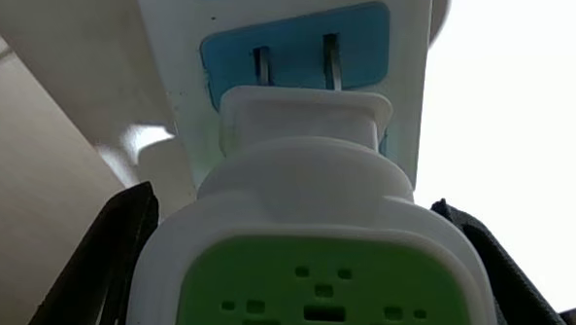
Q: whats closer to the camera the spot at pixel (x=38, y=119) or the spot at pixel (x=23, y=307)
A: spot at pixel (x=38, y=119)
Q: how far away is the spot at pixel (x=54, y=165) from the camera in this shot
(Unit: mm)
A: 1122
Q: What's the z-distance of the spot at pixel (x=26, y=196) from the camera, in mm?
A: 1162
Q: What depth does the camera see the spot at pixel (x=10, y=180) at, in mm?
A: 1131
